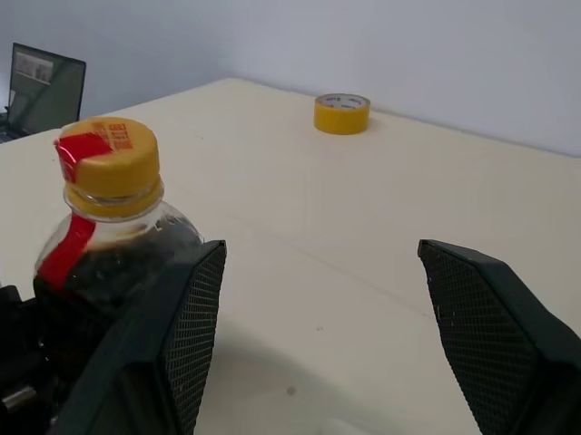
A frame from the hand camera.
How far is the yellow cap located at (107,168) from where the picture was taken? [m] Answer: 0.119 m.
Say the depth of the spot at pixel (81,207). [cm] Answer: 12.9 cm.
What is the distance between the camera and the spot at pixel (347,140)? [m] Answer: 0.565 m.
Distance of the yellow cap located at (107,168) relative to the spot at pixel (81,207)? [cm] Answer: 2.1 cm.
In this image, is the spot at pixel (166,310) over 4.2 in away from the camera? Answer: Nope.
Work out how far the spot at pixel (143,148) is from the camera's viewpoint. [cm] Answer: 12.9 cm.
